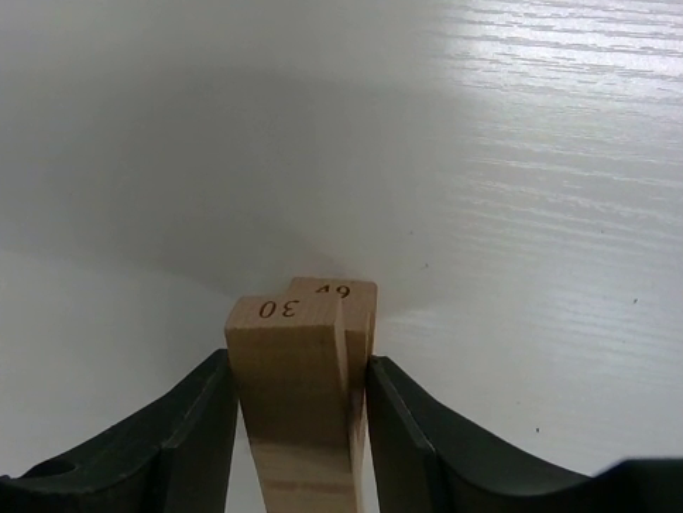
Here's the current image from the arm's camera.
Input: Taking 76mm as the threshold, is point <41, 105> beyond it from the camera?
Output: Yes
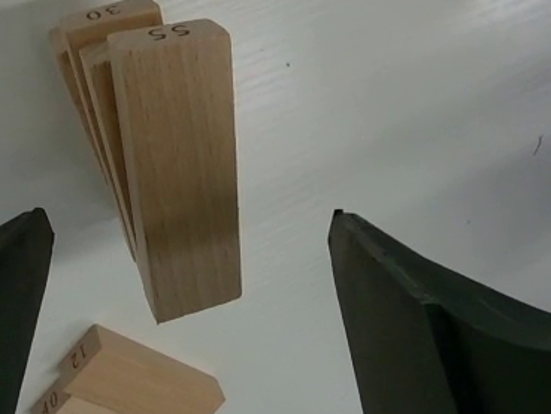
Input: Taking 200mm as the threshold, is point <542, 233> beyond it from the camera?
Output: Yes
